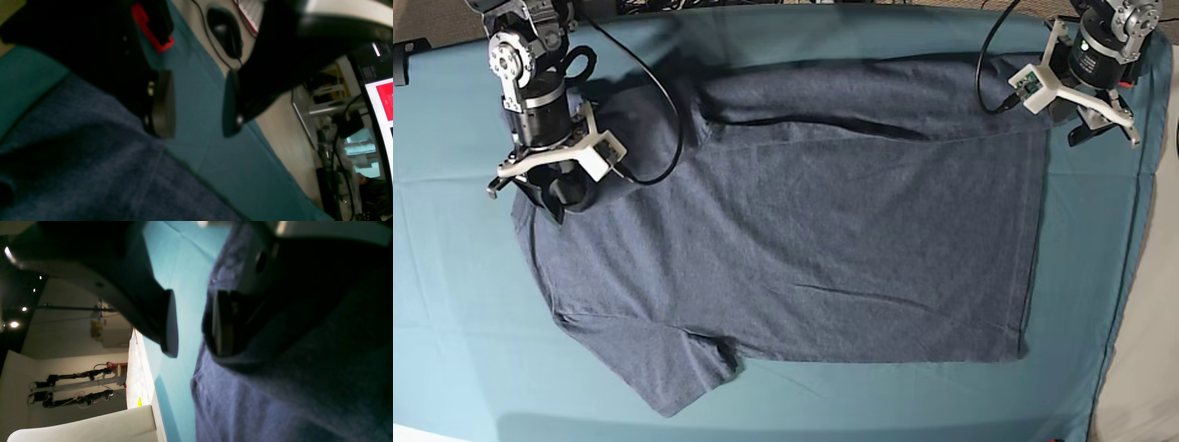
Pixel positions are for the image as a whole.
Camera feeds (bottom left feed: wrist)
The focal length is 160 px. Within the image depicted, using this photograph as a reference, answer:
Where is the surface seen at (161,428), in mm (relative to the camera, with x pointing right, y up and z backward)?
(-103, -294, -500)

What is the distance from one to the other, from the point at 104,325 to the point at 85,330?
19.55 inches

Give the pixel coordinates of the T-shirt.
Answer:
(292, 374)

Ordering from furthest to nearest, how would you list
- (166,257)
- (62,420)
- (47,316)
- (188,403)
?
(47,316)
(62,420)
(166,257)
(188,403)

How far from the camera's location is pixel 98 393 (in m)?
1.344

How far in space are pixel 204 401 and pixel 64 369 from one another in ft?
11.892

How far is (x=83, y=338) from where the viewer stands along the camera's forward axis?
11.431 ft

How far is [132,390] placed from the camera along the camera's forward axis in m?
1.055

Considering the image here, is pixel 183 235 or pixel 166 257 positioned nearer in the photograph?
pixel 183 235

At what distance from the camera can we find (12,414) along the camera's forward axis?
2208 mm

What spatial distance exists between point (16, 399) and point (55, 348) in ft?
3.539

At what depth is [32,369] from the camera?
8.986 feet

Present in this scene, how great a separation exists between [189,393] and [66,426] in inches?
16.49

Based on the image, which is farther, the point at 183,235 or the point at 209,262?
the point at 183,235

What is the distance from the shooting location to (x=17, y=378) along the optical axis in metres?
2.516

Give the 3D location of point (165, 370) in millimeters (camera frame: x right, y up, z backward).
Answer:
(-90, -113, -478)

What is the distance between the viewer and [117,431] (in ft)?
1.664

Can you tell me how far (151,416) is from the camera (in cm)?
58.1
